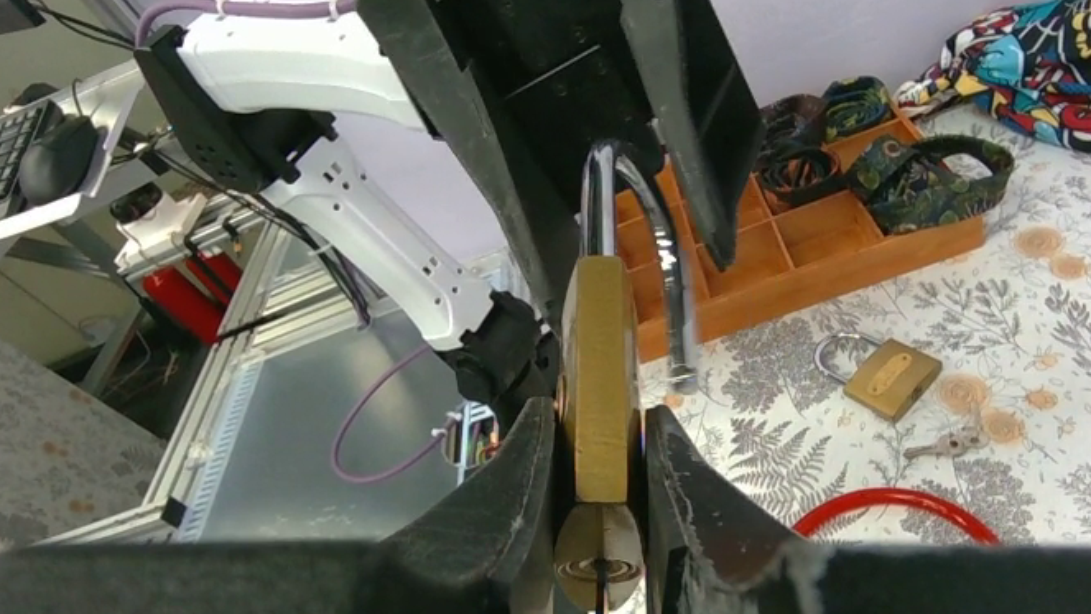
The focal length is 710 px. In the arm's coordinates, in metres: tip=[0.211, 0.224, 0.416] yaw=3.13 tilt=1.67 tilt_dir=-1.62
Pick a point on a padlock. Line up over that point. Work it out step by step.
Padlock: pixel (599, 353)
Spot straight below the gripper: (606, 411)
Gap right in the picture ≈ 0.009 m
Gap up in the picture ≈ -0.010 m (measured in the arm's xy plane; from this camera angle, the point appears above the landing spot)
Picture right, in the arm's axes = (cos(yaw), sin(yaw)) = (cos(3.13), sin(3.13)) = (-1.000, 0.012)
Picture up, in the arm's axes = (-sin(yaw), cos(yaw)) = (-0.012, -1.000)
Move = gap right × picture right + gap up × picture up = 0.009 × (-1.000, 0.012) + (-0.010) × (-0.012, -1.000) = (-0.009, 0.010) m
Target = tip + move = (0.211, 0.224) + (-0.009, 0.010) = (0.202, 0.234) m
Length of the move = √((-0.009)² + 0.010²) = 0.013 m
Lined up before moving (within 0.02 m)? 0.013 < 0.02, so yes
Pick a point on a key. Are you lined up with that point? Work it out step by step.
Key: pixel (604, 576)
Spot straight below the gripper: (606, 411)
Gap right in the picture ≈ 0.001 m
Gap up in the picture ≈ -0.040 m
Picture right, in the arm's axes = (cos(yaw), sin(yaw)) = (cos(3.13), sin(3.13)) = (-1.000, 0.012)
Picture up, in the arm's axes = (-sin(yaw), cos(yaw)) = (-0.012, -1.000)
Move = gap right × picture right + gap up × picture up = 0.001 × (-1.000, 0.012) + (-0.040) × (-0.012, -1.000) = (-0.001, 0.040) m
Target = tip + move = (0.211, 0.224) + (-0.001, 0.040) = (0.210, 0.264) m
Length of the move = √((-0.001)² + 0.040²) = 0.040 m
Lined up (within 0.02 m)? 0.040 ≥ 0.02, so no
